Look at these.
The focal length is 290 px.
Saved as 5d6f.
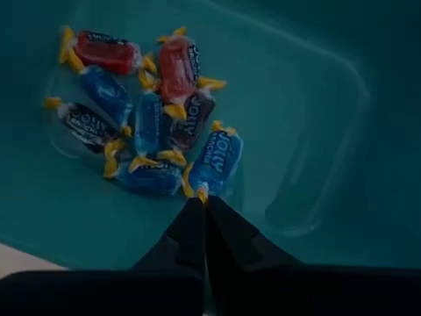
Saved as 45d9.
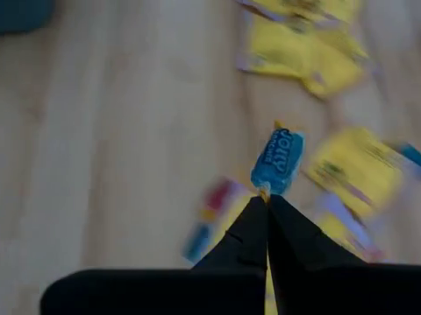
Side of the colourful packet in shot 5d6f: left.
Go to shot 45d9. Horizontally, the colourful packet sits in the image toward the right.
